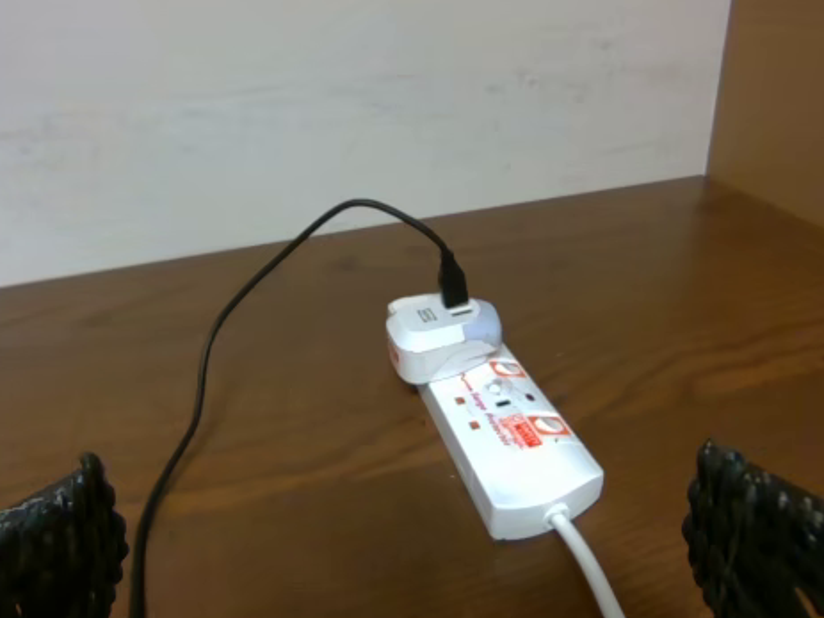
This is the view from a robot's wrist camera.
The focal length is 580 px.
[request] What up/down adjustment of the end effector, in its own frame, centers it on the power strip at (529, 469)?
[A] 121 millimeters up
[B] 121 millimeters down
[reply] [B]
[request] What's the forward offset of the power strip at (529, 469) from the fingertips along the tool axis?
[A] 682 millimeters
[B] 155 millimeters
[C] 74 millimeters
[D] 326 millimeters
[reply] [B]
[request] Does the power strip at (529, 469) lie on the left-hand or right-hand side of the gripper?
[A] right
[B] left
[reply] [A]
